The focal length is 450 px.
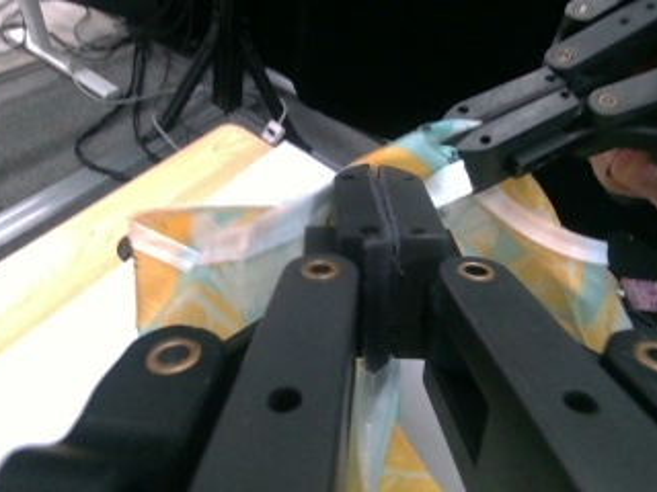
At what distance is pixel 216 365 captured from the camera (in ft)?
0.203

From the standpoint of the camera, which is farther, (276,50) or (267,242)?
(276,50)

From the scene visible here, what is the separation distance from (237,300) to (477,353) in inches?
2.93

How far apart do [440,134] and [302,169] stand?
473mm

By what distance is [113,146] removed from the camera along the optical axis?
4.791ft

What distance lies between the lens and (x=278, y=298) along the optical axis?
2.87 inches

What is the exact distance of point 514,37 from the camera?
1.146 m

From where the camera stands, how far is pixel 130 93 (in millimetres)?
1602

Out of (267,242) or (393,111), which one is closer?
(267,242)

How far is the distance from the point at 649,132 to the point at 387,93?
139.9 centimetres

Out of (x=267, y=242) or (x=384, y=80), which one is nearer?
(x=267, y=242)

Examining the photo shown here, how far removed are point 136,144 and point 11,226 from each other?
0.457 metres

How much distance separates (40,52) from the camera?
1614mm

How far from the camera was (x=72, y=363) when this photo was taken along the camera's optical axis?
390 mm

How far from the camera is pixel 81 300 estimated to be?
0.426 metres

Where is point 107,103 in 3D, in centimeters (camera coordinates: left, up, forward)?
(76.5, 49.6, 156.5)

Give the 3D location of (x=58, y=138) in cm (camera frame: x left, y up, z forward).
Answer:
(84.8, 33.9, 142.1)

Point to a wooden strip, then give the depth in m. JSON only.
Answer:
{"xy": [31, 277], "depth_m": 0.455}
